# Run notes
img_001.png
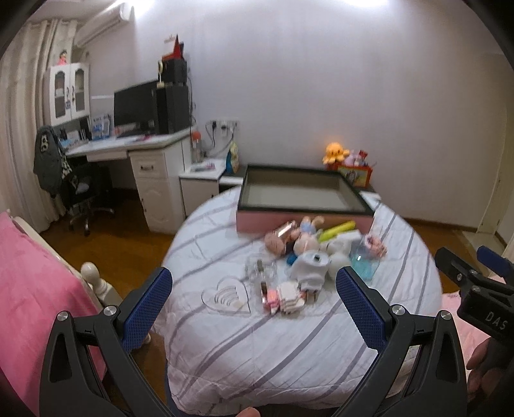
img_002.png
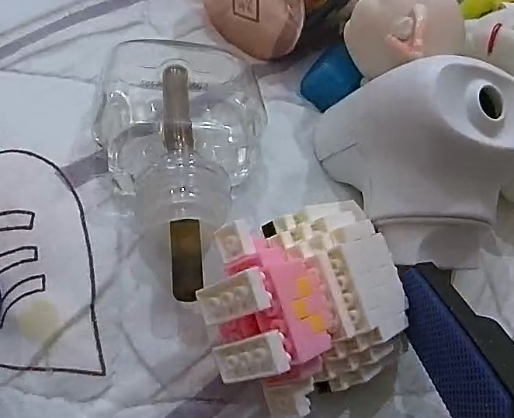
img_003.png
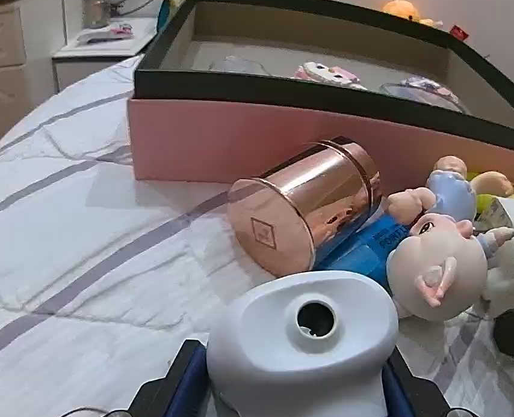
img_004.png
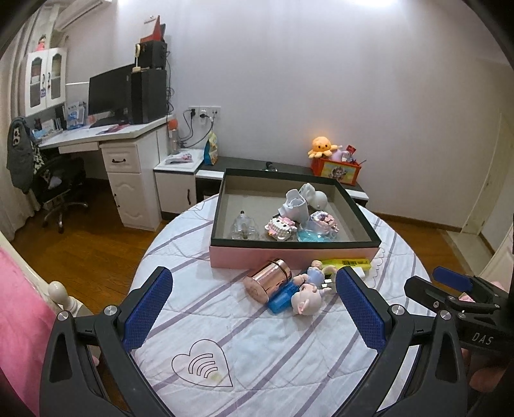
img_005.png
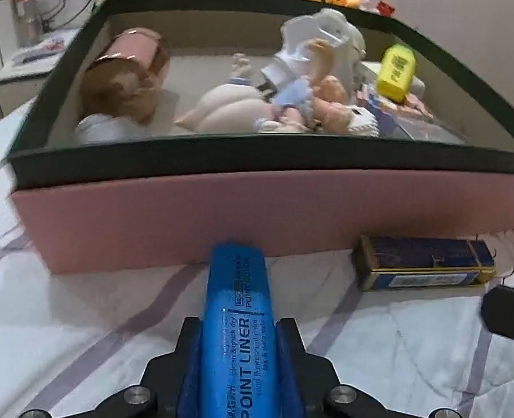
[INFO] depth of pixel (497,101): 20 cm.
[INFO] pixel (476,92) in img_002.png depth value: 10 cm.
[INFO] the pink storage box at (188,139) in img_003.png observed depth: 17 cm.
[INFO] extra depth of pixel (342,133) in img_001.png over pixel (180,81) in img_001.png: 21 cm.
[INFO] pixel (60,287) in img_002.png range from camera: 11 cm.
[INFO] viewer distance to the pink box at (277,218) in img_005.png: 13 cm.
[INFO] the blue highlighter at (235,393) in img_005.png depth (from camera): 9 cm.
